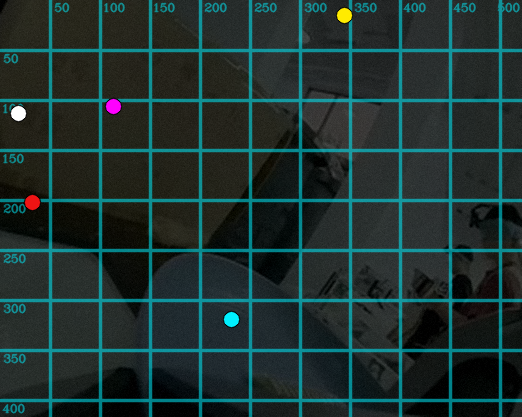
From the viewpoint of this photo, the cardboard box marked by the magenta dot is 12.8 in away.
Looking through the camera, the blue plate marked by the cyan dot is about 6.9 in away.
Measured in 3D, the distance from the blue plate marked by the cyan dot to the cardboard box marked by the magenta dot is 12.1 in.
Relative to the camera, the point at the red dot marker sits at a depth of 10.3 in.
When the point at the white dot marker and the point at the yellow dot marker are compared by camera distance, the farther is the point at the yellow dot marker.
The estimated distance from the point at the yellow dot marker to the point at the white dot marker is 223.2 in.
